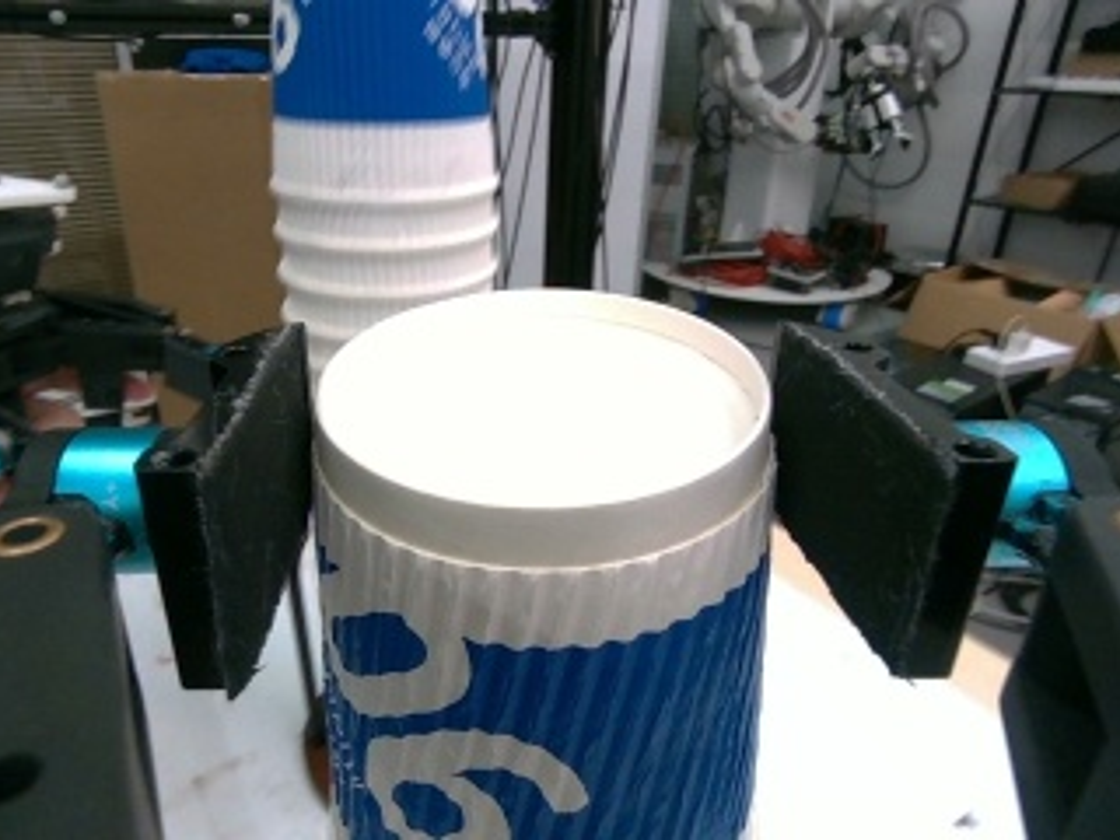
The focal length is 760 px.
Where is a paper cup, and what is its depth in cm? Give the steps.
Location: (544, 456)
Edges: (323, 563), (764, 563)
Span in the image = 764 - 323 = 441 px
Physical span: about 5.2 cm
Distance from the camera = focal length * physical span / span in the image = 760 * 5.2 / 441 = 9.0 cm
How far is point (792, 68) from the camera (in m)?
2.771
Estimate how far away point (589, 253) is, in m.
1.498
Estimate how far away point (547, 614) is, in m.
0.077
